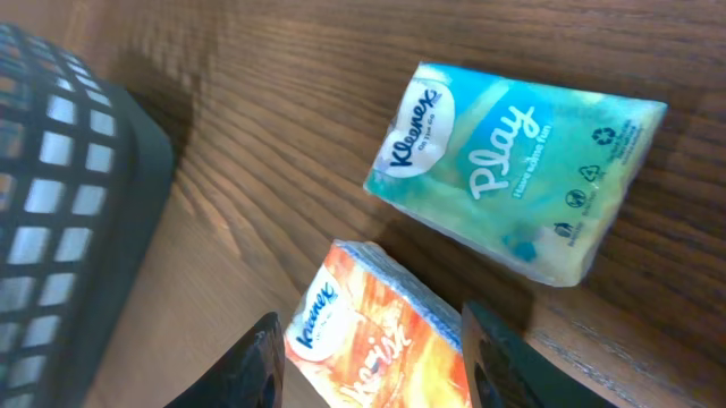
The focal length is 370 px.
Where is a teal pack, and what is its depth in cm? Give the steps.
Position in the image: (511, 158)
Opposite edges: (402, 102), (621, 201)
Size in the image = √((621 − 402)² + (201 − 102)²) = 240 px
Physical size ≈ 7.3 cm
Depth = focal length × physical size ÷ size in the image = 370 × 7.3 ÷ 240 = 11.3 cm
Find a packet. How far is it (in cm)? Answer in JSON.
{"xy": [374, 330], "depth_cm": 12.5}
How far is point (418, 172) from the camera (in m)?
0.122
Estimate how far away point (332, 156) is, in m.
0.187
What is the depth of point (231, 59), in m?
0.258
